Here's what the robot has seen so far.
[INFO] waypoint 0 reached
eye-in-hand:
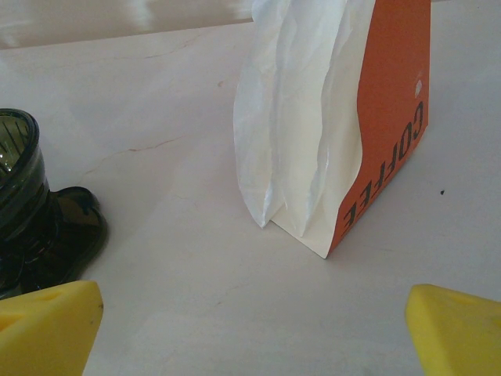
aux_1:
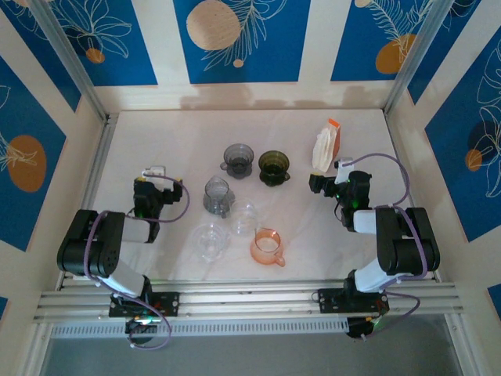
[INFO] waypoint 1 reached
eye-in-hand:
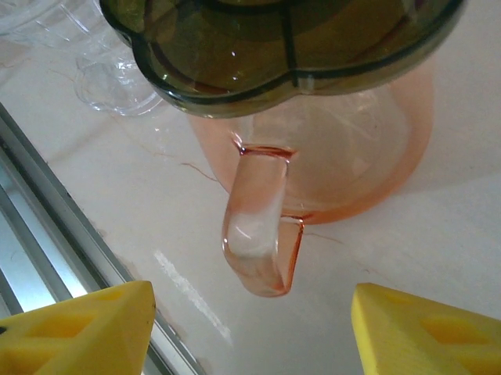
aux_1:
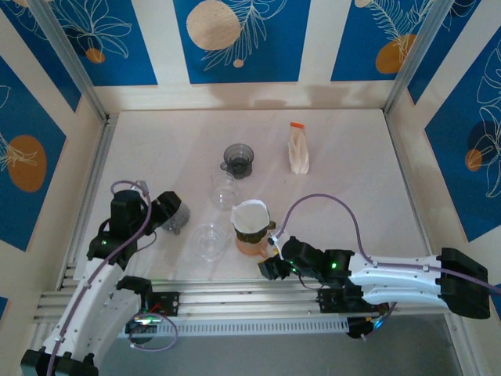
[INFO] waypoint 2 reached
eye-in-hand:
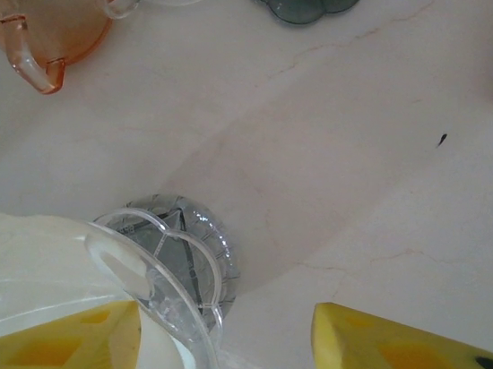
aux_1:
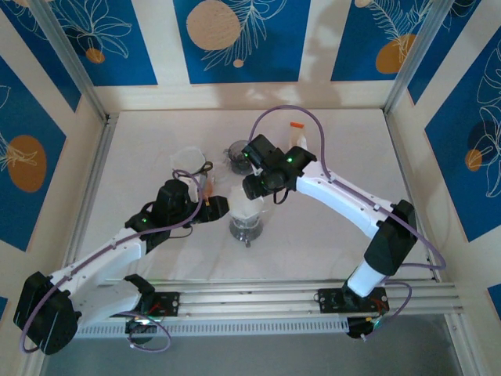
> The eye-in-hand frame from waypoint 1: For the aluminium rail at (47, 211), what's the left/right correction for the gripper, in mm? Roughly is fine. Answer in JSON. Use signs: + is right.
{"right_mm": -134}
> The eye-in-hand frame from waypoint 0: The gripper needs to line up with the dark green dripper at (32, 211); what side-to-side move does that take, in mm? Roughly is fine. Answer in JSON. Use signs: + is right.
{"right_mm": -121}
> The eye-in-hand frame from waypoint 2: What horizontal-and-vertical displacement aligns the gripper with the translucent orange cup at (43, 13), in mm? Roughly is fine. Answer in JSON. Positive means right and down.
{"right_mm": -114, "down_mm": -74}
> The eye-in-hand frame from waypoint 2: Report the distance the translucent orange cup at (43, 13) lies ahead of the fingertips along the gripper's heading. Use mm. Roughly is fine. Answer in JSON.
{"estimate_mm": 174}
